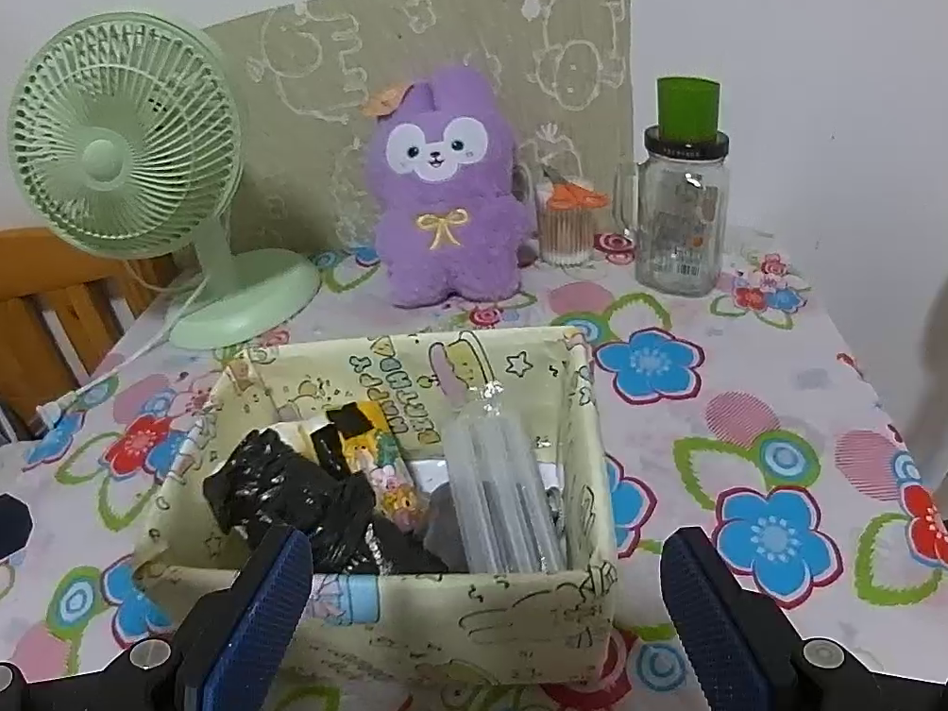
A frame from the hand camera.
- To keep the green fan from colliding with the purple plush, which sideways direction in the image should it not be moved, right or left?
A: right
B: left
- A: right
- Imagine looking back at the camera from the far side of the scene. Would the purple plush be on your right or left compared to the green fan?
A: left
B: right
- A: left
